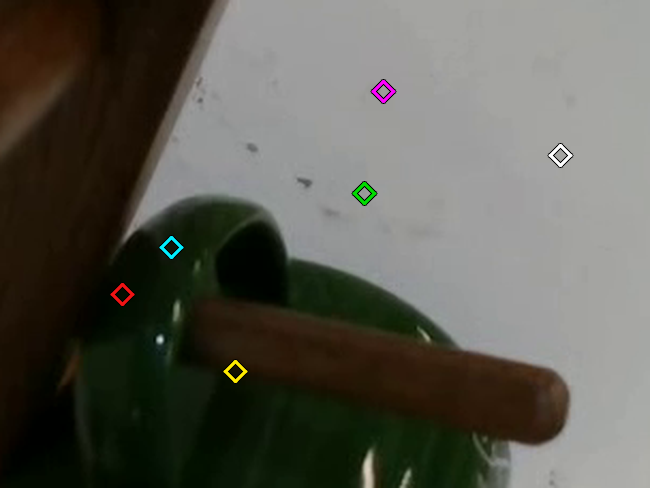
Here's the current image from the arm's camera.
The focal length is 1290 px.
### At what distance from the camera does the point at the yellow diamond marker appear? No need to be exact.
~16 cm.

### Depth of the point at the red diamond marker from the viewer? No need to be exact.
~16 cm.

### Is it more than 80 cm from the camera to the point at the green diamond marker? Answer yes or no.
No.

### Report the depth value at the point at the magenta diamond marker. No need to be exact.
~41 cm.

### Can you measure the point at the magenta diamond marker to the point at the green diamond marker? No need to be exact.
~4 cm.

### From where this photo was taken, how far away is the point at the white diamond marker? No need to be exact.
~42 cm.

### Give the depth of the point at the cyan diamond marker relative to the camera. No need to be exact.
~17 cm.

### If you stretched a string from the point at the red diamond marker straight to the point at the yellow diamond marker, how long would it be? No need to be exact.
~2 cm.

